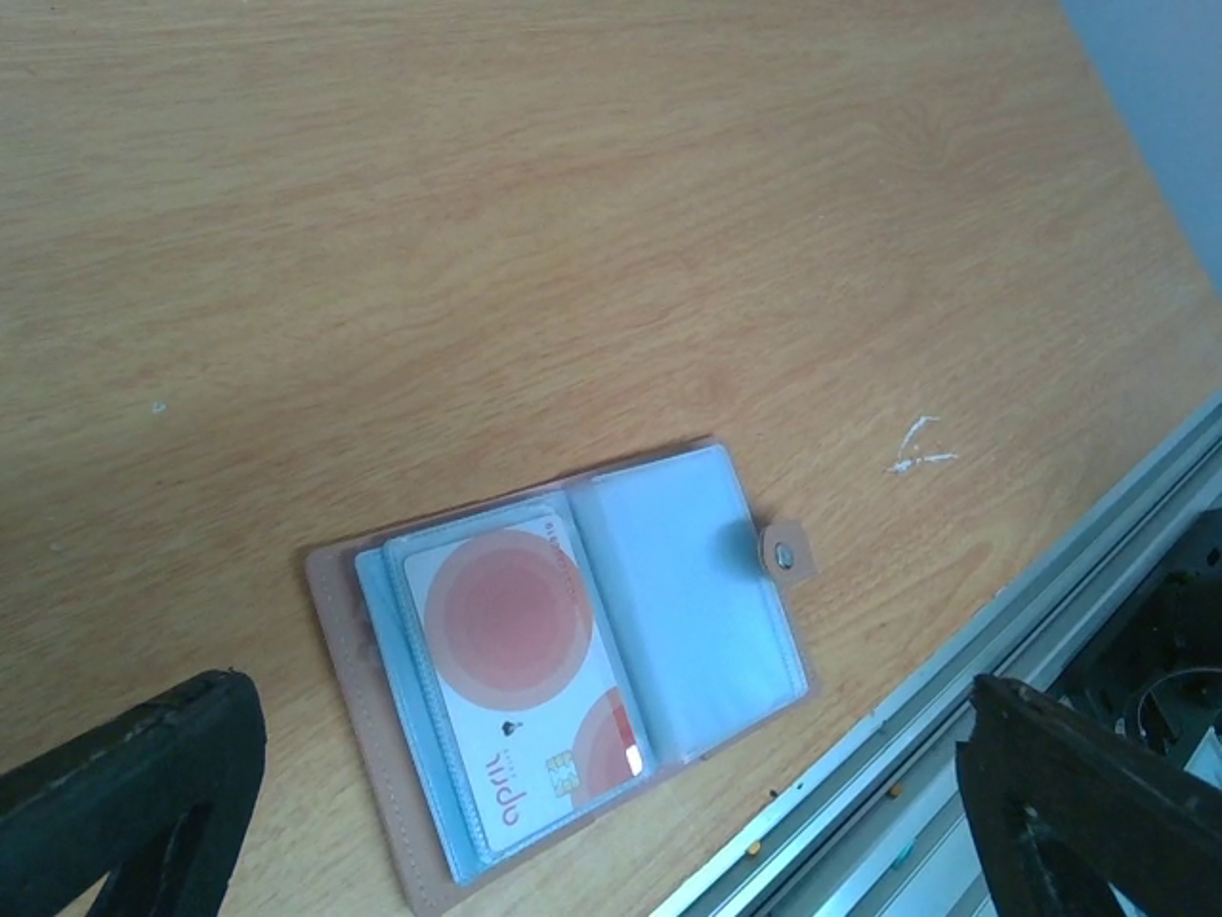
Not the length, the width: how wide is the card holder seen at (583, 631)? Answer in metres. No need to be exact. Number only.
0.10
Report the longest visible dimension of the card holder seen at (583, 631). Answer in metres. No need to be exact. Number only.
0.15
